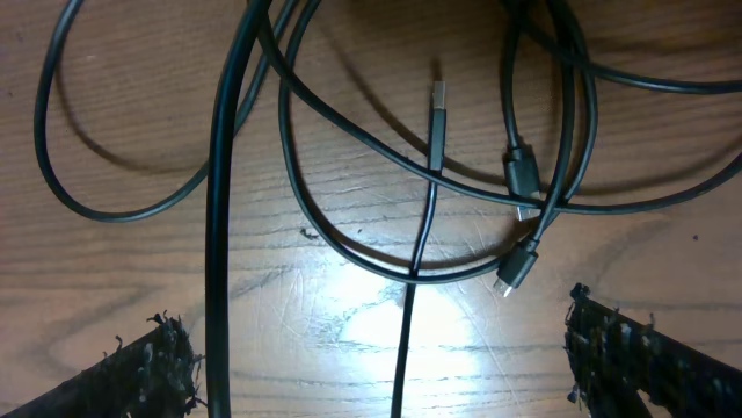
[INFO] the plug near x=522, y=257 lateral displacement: 2.9 in to the right
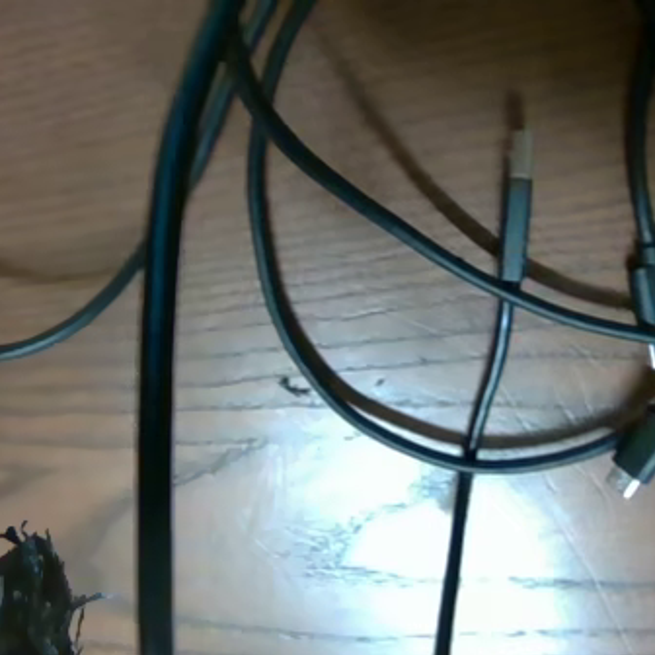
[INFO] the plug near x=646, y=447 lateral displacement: 3.1 in to the right
